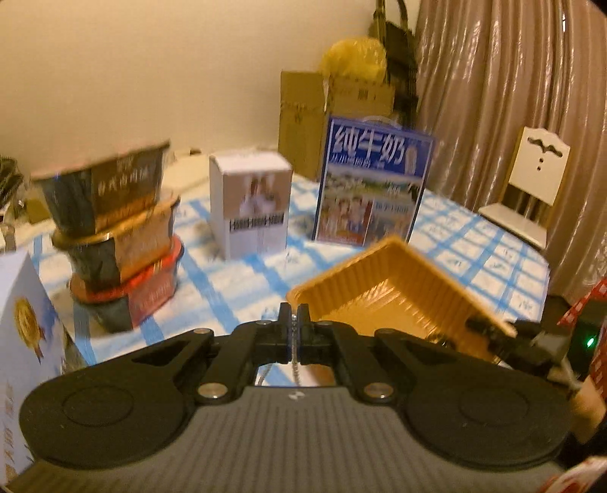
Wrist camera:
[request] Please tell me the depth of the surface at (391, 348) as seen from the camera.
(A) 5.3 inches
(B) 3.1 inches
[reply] (B)
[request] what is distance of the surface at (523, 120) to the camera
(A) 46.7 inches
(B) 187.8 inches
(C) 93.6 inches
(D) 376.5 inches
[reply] (A)
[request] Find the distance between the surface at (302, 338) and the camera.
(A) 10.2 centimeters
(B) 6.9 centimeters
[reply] (A)
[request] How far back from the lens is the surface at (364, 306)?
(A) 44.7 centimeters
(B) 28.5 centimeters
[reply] (A)
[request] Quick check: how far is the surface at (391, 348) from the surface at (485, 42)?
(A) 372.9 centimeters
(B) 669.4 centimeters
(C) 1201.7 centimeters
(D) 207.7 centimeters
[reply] (D)
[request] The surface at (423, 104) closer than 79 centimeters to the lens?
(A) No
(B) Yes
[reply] (A)
